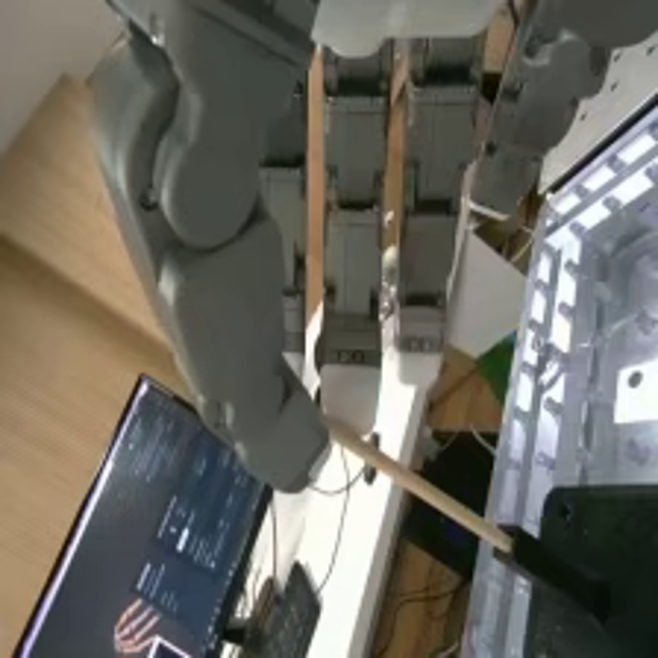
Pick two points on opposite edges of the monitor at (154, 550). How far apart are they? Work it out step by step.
Real size ≈ 32.8 cm
Opposite edges: (80, 516), (240, 589)
Size in the image = sqrt((240 - 80)^2 + (589 - 516)^2) = 176 px
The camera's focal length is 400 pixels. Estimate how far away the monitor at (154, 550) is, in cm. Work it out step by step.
Depth = focal length * real size / size in the image = 400 * 32.8 / 176 = 74.5 cm
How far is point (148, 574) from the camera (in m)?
0.764
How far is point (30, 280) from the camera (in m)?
2.346
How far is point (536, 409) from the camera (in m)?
0.248
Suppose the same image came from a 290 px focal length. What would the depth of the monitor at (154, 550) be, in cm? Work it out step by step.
Depth = focal length * real size / size in the image = 290 * 32.8 / 176 = 54.0 cm
